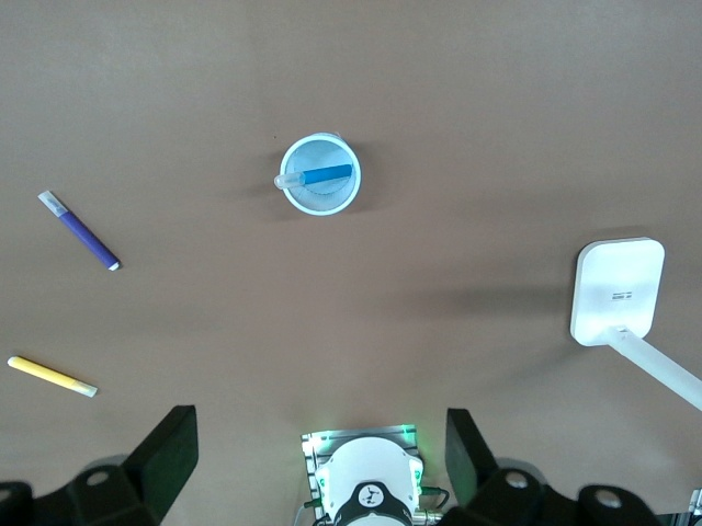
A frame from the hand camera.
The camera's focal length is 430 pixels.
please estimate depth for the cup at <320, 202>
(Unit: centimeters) Around 53.8 centimetres.
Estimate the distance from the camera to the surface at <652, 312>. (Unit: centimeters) Around 63.5 centimetres.
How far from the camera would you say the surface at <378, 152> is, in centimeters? Around 56.3 centimetres.
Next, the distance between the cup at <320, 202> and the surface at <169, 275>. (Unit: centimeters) Around 25.8 centimetres.
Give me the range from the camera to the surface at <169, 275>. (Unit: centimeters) Around 61.6 centimetres.
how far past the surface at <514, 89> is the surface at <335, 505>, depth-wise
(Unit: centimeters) Around 11.3 centimetres.
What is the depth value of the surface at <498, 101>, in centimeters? Around 54.3 centimetres.
